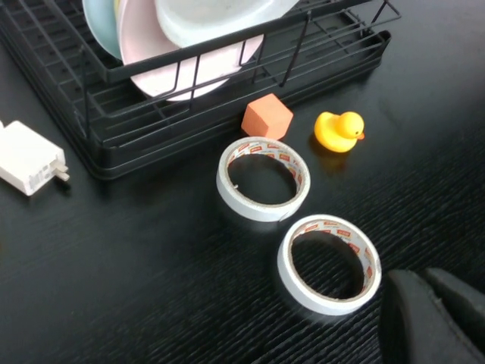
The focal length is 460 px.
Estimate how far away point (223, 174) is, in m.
0.46
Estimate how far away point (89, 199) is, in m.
0.43
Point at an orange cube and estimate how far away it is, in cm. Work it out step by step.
Pixel: (267, 119)
Edges: (246, 108), (288, 126)
Apparent size = √((288 − 246)² + (126 − 108)²) = 46 px
True size ≈ 5.0 cm
Depth = focal length × true size ÷ apparent size = 460 × 5.0 ÷ 46 = 50.0 cm
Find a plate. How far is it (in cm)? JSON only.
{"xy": [144, 41], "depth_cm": 43.1}
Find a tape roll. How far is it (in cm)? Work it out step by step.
Pixel: (317, 302)
Edges: (290, 227), (365, 302)
Apparent size = √((365 − 290)² + (302 − 227)²) = 106 px
True size ≈ 9.3 cm
Depth = focal length × true size ÷ apparent size = 460 × 9.3 ÷ 106 = 40.4 cm
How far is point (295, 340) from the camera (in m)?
0.38
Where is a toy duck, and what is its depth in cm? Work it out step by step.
Pixel: (337, 132)
Edges: (314, 131), (363, 131)
Apparent size = 363 − 314 = 49 px
True size ≈ 5.4 cm
Depth = focal length × true size ÷ apparent size = 460 × 5.4 ÷ 49 = 50.7 cm
